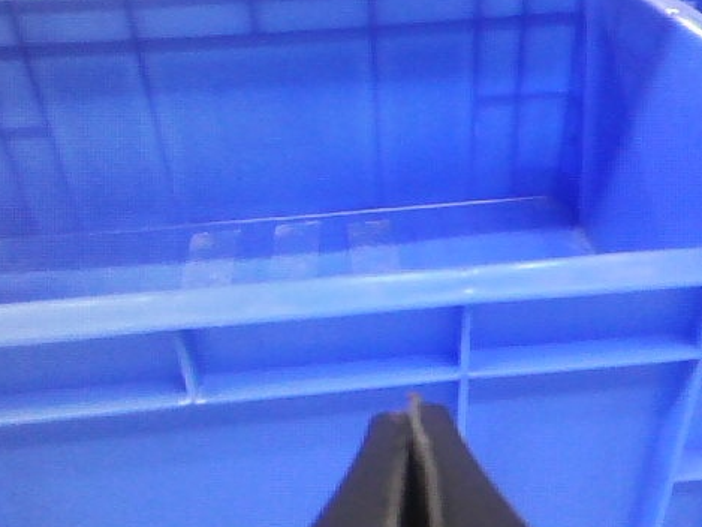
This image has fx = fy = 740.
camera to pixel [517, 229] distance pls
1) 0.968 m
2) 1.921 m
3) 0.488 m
3
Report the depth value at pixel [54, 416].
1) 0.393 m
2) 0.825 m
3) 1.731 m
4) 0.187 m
4
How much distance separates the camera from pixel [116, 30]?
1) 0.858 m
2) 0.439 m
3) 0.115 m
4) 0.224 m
2
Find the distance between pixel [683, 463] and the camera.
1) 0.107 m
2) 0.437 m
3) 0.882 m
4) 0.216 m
4
